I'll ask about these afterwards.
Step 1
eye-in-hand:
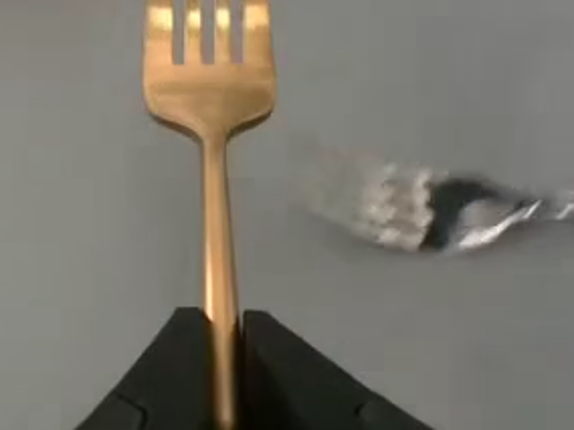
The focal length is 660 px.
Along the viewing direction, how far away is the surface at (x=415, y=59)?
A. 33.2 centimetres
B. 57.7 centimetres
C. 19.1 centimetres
C
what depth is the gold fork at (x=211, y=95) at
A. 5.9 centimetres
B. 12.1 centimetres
B
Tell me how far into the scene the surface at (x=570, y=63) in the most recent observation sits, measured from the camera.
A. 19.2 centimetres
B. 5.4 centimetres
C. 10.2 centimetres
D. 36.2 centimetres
A
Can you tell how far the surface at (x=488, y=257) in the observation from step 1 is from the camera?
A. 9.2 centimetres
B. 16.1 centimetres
B
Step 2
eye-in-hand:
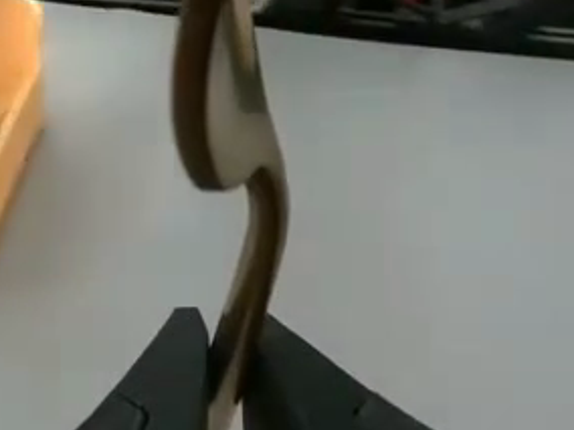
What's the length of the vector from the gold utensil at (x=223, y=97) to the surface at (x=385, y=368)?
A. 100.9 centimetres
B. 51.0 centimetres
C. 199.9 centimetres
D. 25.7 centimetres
D
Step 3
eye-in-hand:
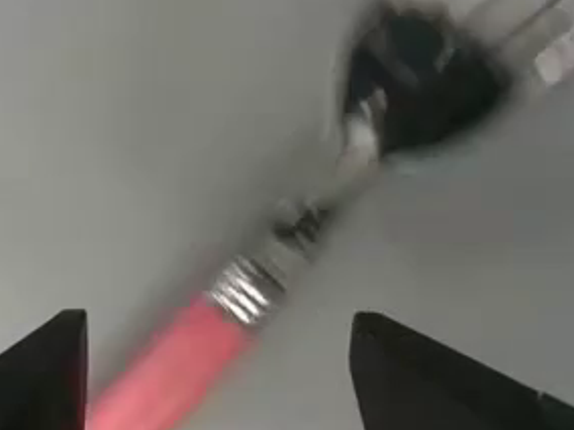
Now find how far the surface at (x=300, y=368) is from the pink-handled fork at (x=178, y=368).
2.2 centimetres
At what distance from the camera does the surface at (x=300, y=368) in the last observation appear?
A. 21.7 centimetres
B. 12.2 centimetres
B
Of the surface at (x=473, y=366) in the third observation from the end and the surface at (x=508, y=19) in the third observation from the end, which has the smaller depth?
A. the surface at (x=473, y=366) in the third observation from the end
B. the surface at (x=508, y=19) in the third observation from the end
A
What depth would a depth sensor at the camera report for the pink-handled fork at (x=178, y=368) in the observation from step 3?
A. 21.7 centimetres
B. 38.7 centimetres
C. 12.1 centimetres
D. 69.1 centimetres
C
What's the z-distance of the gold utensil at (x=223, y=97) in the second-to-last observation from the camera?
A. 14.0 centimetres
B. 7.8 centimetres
B
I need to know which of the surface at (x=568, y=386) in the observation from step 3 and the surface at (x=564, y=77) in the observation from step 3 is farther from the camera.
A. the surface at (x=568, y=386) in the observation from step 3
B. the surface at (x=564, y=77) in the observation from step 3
A
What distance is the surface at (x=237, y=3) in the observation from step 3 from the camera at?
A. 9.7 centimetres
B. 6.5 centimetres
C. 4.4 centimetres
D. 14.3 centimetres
A
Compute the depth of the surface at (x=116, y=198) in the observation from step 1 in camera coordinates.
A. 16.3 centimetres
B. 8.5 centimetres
A
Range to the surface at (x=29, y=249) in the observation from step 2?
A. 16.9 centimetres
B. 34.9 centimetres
B
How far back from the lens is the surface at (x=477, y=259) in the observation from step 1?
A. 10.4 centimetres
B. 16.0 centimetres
B
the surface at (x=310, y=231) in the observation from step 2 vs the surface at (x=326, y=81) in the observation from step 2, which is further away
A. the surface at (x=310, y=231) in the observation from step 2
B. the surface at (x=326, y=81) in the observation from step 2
B
